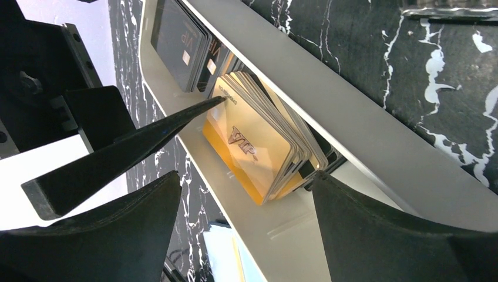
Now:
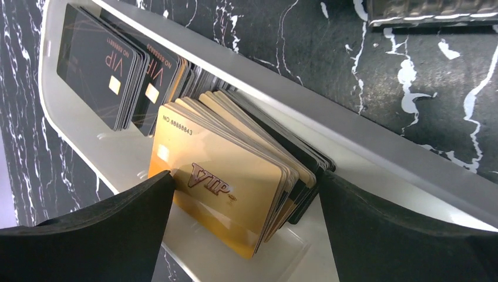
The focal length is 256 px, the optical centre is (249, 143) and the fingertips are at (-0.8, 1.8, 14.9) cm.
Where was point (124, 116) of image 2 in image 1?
[191, 82]
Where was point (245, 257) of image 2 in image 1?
[257, 203]
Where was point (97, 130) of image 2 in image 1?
[173, 90]
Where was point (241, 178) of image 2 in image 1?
[263, 145]
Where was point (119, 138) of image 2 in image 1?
[187, 98]
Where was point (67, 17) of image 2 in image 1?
[159, 0]
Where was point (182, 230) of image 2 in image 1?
[221, 173]
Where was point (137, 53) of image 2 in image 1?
[202, 34]
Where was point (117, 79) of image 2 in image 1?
[187, 53]
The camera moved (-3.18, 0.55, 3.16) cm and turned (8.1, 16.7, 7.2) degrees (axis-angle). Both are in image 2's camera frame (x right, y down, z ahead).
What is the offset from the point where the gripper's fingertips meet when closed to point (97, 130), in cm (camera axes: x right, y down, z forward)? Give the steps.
In image 1: (173, 90)
Lens distortion: small, but the point shifts too little to triangulate reliably
Depth by eye ≈ 19.8 cm
Right of the camera = (x − centre x) × depth ÷ focal length = (97 − 249) × 19.8 ÷ 256 = -11.8 cm
Down from the camera = (y − centre y) × depth ÷ focal length = (130 − 143) × 19.8 ÷ 256 = -1.0 cm
From the fingertips = (right, down, depth) − fingertips = (-11.8, -1.0, 19.8) − (-0.8, 1.8, 14.9) = (-11.0, -2.8, 4.9) cm
Between the fingers? no
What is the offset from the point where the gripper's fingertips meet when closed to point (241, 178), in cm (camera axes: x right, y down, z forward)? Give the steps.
In image 1: (263, 145)
Lens distortion: small
With the camera's turn undone = (263, 145) rotated by (-8.1, -16.7, -7.2) degrees = (190, 185)
Disparity in x = 190 − 241 = -51 px
Pixels from centre = 190 − 249 = -59 px
Depth = (focal length × move right − pixels from centre × move ahead) ÷ disparity = (256 × (-3.18) − (-59) × 3.16) ÷ (-51) = (-814.08 − (-186.44)) ÷ (-51) = -627.64 ÷ (-51) = 12.3 cm
Right of the camera = (x − centre x) × depth ÷ focal length = (241 − 249) × 12.3 ÷ 256 = -0.4 cm
Down from the camera = (y − centre y) × depth ÷ focal length = (178 − 143) × 12.3 ÷ 256 = 1.7 cm
From the fingertips = (right, down, depth) − fingertips = (-0.4, 1.7, 12.3) − (-0.8, 1.8, 14.9) = (0.4, -0.1, -2.6) cm
Between the fingers? no
